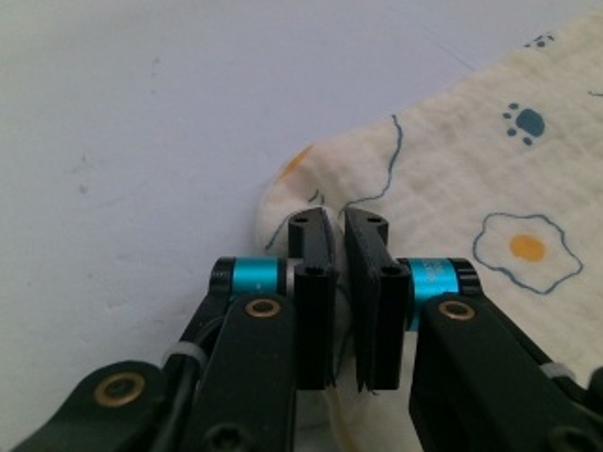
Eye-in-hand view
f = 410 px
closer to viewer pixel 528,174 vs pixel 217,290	pixel 217,290
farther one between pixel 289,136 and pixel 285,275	pixel 289,136
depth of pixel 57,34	6.3in
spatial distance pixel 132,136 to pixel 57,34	2.7in
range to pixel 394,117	5.8in
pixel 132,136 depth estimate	5.3in
